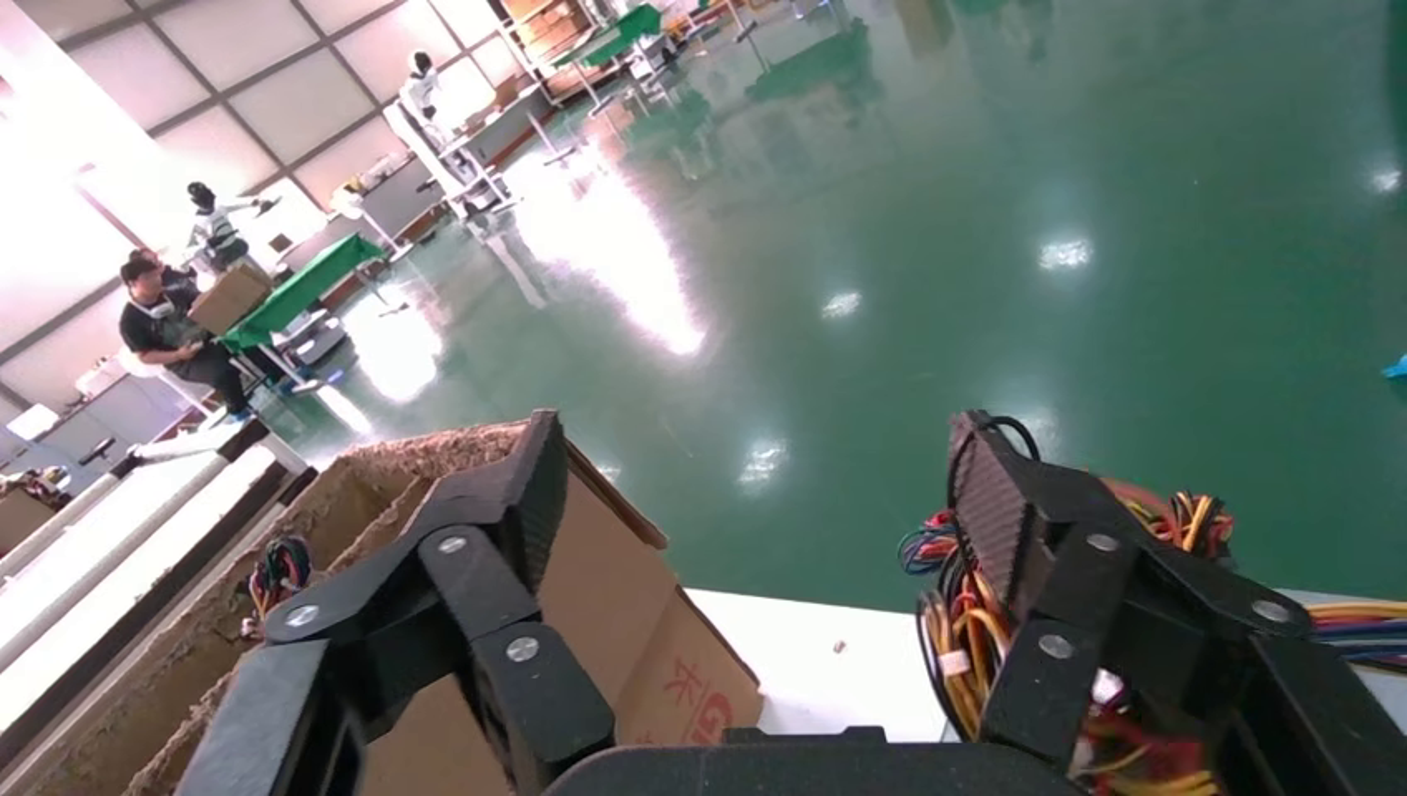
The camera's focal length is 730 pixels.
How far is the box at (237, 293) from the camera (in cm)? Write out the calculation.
True size ≈ 51.7 cm
Opposite edges: (202, 325), (261, 272)
Apparent size = √((261 − 202)² + (325 − 272)²) = 79 px
Depth = focal length × true size / apparent size = 730 × 51.7 / 79 = 477.7 cm
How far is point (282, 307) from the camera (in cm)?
510.7
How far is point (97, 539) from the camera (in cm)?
117.5
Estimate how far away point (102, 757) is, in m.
0.436
